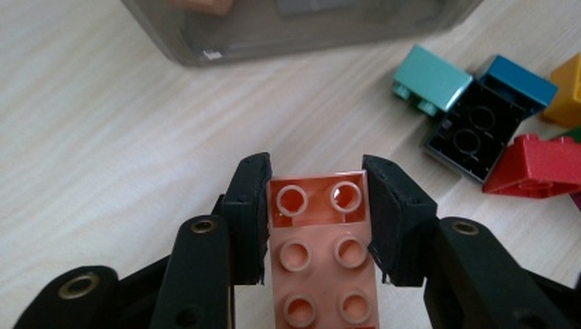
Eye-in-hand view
How far from the camera would you say the spot at (489,80) is in mm? Just the number.
Answer:
149
How far into the scene is the spot at (14,58), counting from the camera in mm? Just the number.
Answer:
184
quick q: the spot at (250,34) under 100 millimetres from the cam? Reply YES or NO.
Answer:
NO.
how far away is the spot at (310,104) from the camera in this shot
(in mm) Just the number.
Answer:
175
